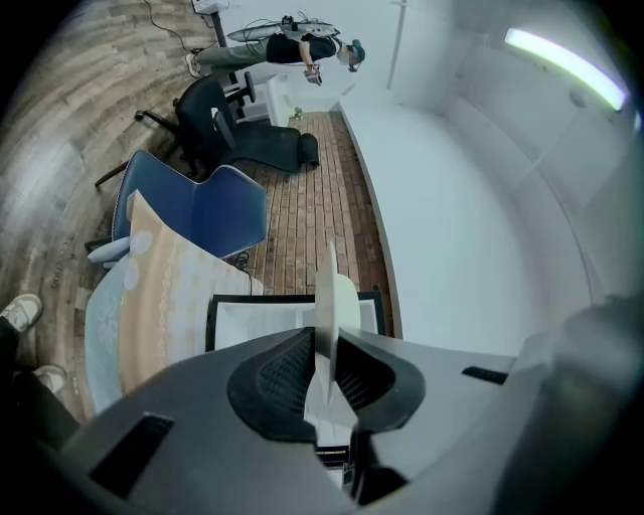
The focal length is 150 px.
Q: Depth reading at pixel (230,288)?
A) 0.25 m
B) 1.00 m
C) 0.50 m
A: C
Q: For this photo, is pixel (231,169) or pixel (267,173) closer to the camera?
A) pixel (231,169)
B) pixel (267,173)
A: A
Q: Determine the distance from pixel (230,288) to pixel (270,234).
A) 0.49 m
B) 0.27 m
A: A
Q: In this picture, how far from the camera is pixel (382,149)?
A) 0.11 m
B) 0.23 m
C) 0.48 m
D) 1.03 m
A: D
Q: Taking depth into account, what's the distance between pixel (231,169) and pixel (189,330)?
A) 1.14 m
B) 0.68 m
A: B
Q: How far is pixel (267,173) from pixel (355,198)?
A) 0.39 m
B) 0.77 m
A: B
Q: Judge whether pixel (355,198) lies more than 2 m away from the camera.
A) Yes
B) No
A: B
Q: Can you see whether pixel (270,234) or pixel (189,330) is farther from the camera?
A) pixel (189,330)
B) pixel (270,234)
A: B
